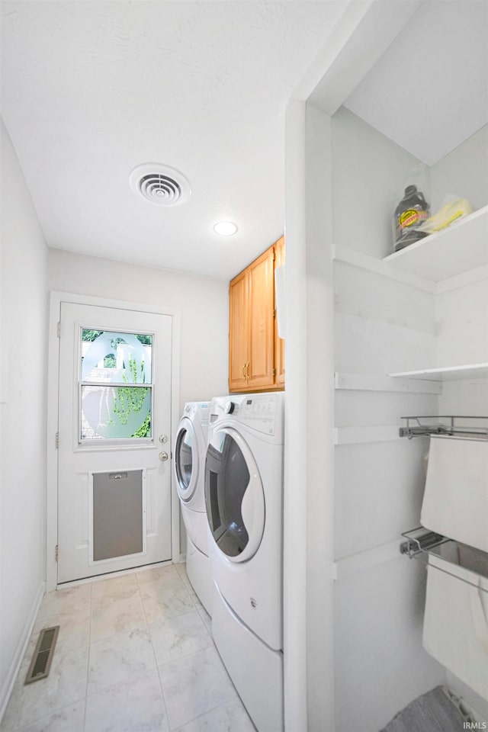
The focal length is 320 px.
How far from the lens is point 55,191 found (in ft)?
5.38

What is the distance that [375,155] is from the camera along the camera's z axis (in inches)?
48.4

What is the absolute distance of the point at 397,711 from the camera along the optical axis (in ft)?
3.67

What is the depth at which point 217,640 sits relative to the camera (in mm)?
1505

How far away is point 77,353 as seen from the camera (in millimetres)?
2264

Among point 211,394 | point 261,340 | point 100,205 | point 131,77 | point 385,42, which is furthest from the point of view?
point 211,394

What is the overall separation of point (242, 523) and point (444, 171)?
65.8 inches

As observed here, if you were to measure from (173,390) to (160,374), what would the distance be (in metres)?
0.16

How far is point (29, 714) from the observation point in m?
1.24

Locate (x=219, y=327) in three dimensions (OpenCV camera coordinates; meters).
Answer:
(-0.21, -0.34, 2.76)

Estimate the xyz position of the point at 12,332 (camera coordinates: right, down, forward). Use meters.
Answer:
(-1.00, -0.14, 1.36)

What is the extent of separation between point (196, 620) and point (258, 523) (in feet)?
3.67

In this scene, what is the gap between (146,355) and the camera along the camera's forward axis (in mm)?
2490

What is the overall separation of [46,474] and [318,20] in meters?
2.60

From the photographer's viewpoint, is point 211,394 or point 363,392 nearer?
point 363,392

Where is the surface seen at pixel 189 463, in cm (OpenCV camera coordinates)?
(-35, 62, 201)

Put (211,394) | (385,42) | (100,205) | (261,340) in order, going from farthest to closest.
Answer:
1. (211,394)
2. (261,340)
3. (100,205)
4. (385,42)

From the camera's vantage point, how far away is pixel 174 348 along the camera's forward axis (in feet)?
8.39

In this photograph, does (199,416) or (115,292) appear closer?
(199,416)

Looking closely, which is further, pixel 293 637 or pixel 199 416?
pixel 199 416

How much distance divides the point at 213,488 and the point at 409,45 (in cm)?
176

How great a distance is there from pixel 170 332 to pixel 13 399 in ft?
4.32

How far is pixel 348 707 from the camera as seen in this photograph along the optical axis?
999mm
